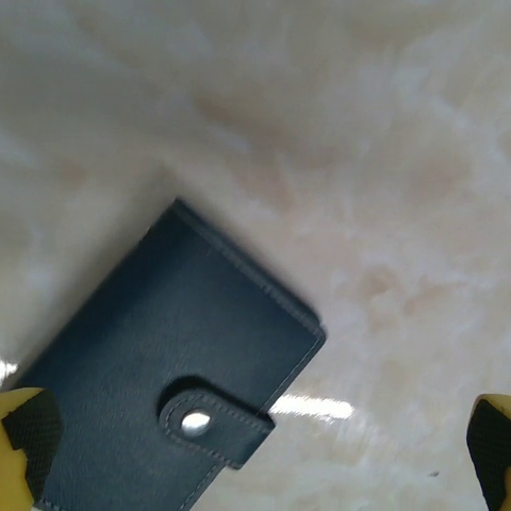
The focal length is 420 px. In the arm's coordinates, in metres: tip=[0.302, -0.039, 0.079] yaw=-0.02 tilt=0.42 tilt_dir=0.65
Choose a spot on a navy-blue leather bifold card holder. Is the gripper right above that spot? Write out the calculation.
Navy-blue leather bifold card holder: at (165, 373)
Where the gripper would land: (213, 333)
Error right in the picture: about -0.017 m
Error up in the picture: about -0.012 m
Picture right, in the arm's axes = (cos(yaw), sin(yaw)) = (cos(-0.02), sin(-0.02)) = (1.000, -0.020)
Picture up, in the arm's axes = (-sin(yaw), cos(yaw)) = (0.020, 1.000)
Move = error right * picture right + error up * picture up = -0.017 * (1.000, -0.020) + (-0.012) * (0.020, 1.000) = (-0.017, -0.012) m
Goal = tip + move = (0.302, -0.039) + (-0.017, -0.012) = (0.285, -0.051) m
Distance to move = sqrt((-0.017)^2 + (-0.012)^2) = 0.021 m
Lined up (within 0.02 m)? 0.021 >= 0.02, so no
